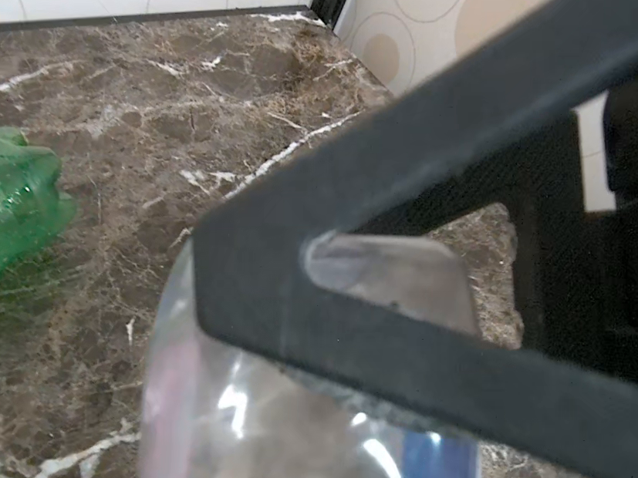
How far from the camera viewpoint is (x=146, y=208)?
36.0 cm

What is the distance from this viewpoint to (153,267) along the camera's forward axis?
1.089ft

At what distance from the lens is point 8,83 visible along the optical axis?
381mm

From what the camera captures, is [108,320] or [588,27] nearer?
[588,27]

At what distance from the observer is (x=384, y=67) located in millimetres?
695

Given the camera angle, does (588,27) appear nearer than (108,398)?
Yes

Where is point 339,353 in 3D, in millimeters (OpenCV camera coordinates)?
(2, 13, 59)

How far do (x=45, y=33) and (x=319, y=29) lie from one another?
305 millimetres

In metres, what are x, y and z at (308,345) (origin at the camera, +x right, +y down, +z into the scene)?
(-0.001, 0.012, 0.060)

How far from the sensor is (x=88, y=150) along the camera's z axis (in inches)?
14.68

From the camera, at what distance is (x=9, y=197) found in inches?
10.26

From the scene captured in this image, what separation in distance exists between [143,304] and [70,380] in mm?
62

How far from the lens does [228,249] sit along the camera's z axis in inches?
2.57

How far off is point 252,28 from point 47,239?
0.36m

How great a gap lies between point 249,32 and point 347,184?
1.782ft

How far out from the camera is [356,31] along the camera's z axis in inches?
27.94

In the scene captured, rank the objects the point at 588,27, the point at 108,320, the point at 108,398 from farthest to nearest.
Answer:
the point at 108,320
the point at 108,398
the point at 588,27

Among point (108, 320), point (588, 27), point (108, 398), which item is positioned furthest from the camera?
point (108, 320)

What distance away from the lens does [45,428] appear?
0.810 ft

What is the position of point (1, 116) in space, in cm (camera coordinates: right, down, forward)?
(-22.0, -7.8, 36.0)

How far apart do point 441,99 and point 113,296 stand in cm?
28.9

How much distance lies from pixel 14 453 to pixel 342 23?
24.69 inches
